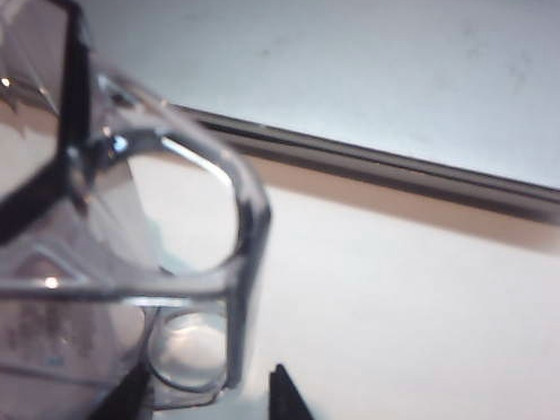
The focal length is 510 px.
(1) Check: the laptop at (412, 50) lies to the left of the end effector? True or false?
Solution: False.
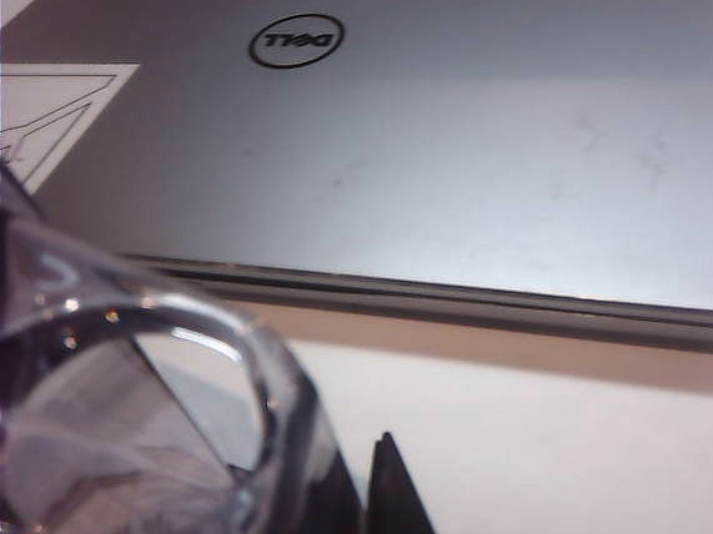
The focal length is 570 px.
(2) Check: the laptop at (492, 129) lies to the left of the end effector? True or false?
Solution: False.
